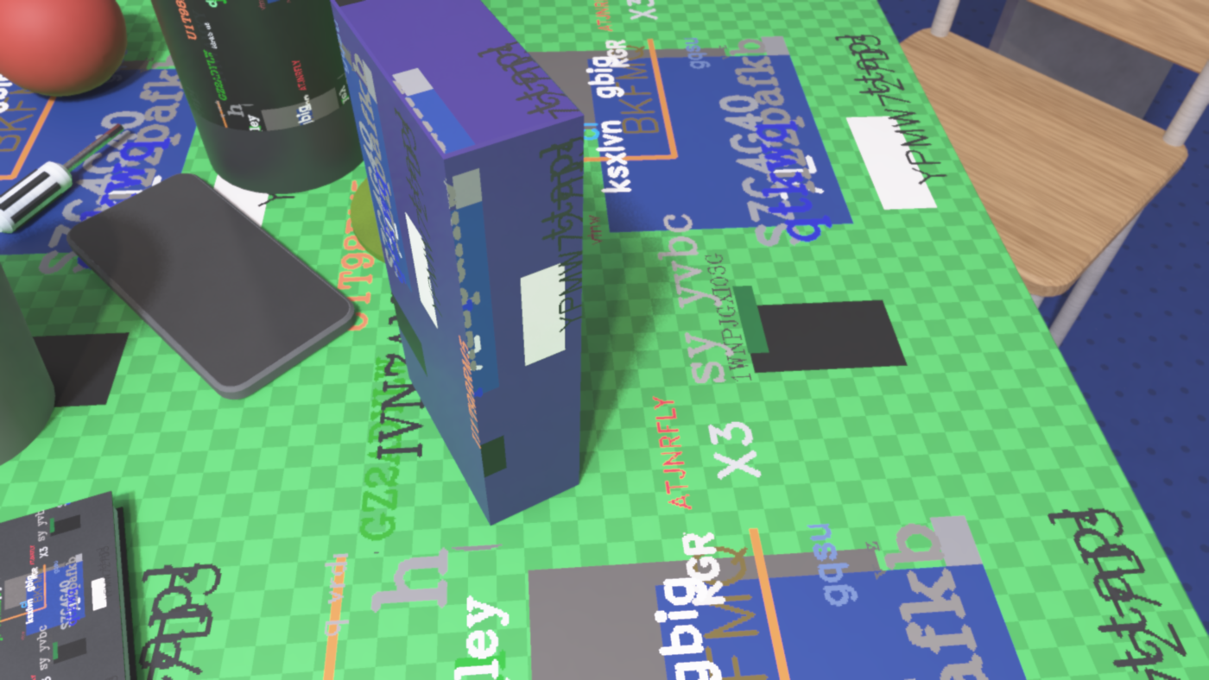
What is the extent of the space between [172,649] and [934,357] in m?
0.332

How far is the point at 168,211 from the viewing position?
1.514 feet

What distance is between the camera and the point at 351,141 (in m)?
0.488

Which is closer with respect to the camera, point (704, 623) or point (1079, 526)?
point (704, 623)

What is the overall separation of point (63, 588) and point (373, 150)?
19.0 cm

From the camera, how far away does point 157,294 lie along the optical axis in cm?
42.5

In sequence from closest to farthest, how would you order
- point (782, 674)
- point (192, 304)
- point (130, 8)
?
point (782, 674) < point (192, 304) < point (130, 8)

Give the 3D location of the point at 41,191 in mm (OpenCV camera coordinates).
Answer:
(-278, -74, 463)

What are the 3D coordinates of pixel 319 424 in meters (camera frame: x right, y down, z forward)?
(-0.119, 0.035, 0.391)

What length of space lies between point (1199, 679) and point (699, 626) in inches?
6.95

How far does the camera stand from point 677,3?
24.38 inches

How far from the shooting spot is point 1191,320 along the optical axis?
1.728 meters

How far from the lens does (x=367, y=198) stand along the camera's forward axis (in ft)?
1.570

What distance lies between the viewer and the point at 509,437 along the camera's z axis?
1.067ft

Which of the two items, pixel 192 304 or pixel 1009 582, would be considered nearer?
pixel 1009 582

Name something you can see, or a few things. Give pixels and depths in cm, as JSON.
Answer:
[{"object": "phone", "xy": [212, 283], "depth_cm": 43.1}, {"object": "box", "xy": [476, 235], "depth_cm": 25.0}]

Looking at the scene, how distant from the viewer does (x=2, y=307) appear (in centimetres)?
34.4

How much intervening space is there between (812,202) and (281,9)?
0.274 meters
